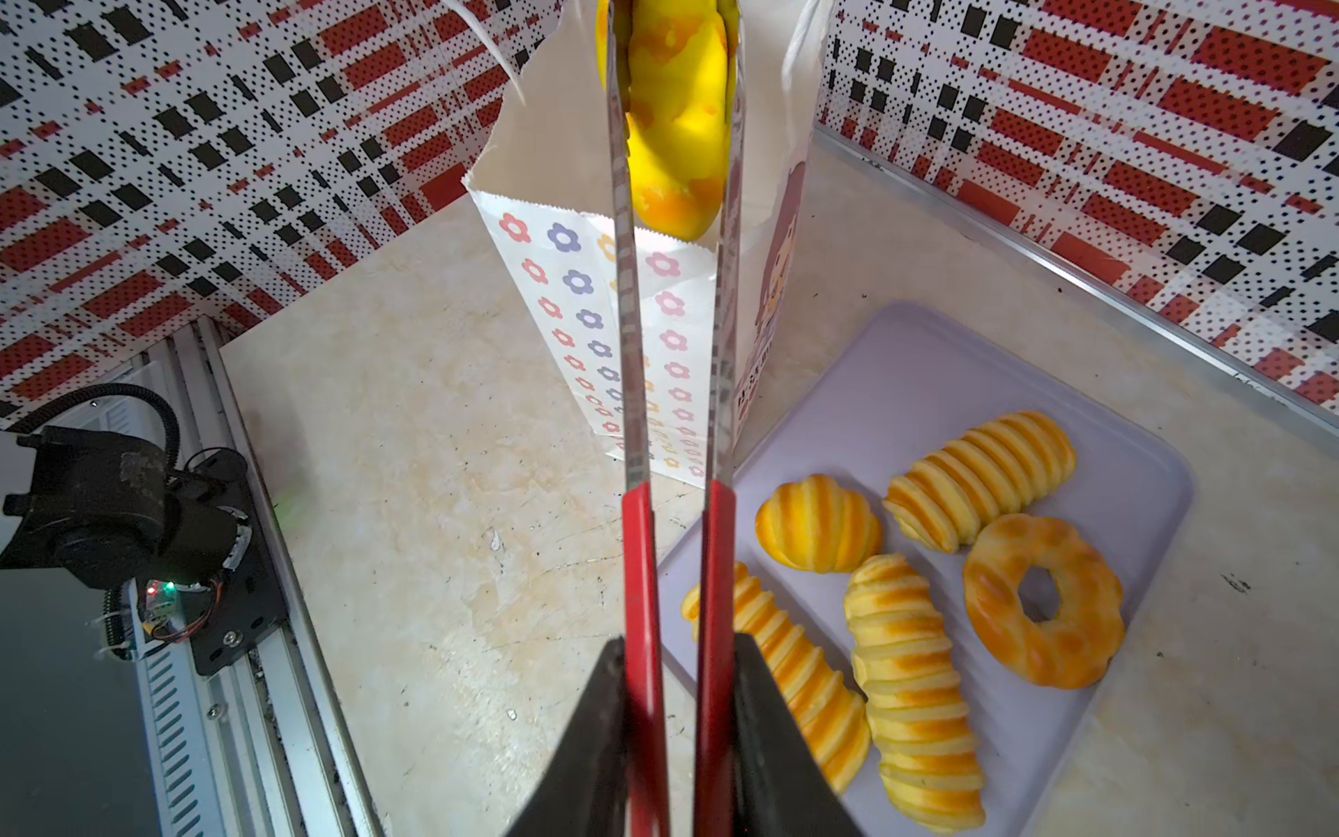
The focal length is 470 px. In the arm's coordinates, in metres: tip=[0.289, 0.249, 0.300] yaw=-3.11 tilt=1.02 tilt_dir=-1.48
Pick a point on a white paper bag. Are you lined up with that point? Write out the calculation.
White paper bag: at (537, 181)
Where the gripper would land, going straight down: (673, 676)
Error right in the image ≈ -0.074 m
Error up in the image ≈ 0.216 m
Image right, in the arm's axes = (cos(yaw), sin(yaw)) = (cos(-3.11), sin(-3.11)) = (-1.000, -0.032)
Image up, in the arm's axes = (-sin(yaw), cos(yaw)) = (0.032, -1.000)
Move = error right × image right + error up × image up = -0.074 × (-1.000, -0.032) + 0.216 × (0.032, -1.000) = (0.081, -0.214) m
New position = tip + move = (0.289, 0.249) + (0.081, -0.214) = (0.370, 0.035) m
Distance to move = √(0.081² + (-0.214)²) = 0.229 m
Lined up (within 0.02 m)? 0.229 ≥ 0.02, so no
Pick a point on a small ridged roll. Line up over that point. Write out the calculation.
Small ridged roll: at (1011, 460)
Where the gripper would land, going straight down: (673, 676)
Error right in the image ≈ 0.228 m
Error up in the image ≈ 0.142 m
Image right, in the arm's axes = (cos(yaw), sin(yaw)) = (cos(-3.11), sin(-3.11)) = (-1.000, -0.032)
Image up, in the arm's axes = (-sin(yaw), cos(yaw)) = (0.032, -1.000)
Move = error right × image right + error up × image up = 0.228 × (-1.000, -0.032) + 0.142 × (0.032, -1.000) = (-0.223, -0.149) m
New position = tip + move = (0.289, 0.249) + (-0.223, -0.149) = (0.066, 0.100) m
Distance to move = √((-0.223)² + (-0.149)²) = 0.268 m
Already lined up (within 0.02 m)? 0.268 ≥ 0.02, so no
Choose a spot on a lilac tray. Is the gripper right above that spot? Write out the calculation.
Lilac tray: at (918, 381)
Where the gripper would land, going straight down: (673, 676)
Error right in the image ≈ 0.196 m
Error up in the image ≈ 0.233 m
Image right, in the arm's axes = (cos(yaw), sin(yaw)) = (cos(-3.11), sin(-3.11)) = (-1.000, -0.032)
Image up, in the arm's axes = (-sin(yaw), cos(yaw)) = (0.032, -1.000)
Move = error right × image right + error up × image up = 0.196 × (-1.000, -0.032) + 0.233 × (0.032, -1.000) = (-0.189, -0.239) m
New position = tip + move = (0.289, 0.249) + (-0.189, -0.239) = (0.100, 0.010) m
Distance to move = √((-0.189)² + (-0.239)²) = 0.305 m
Lined up (within 0.02 m)? 0.305 ≥ 0.02, so no
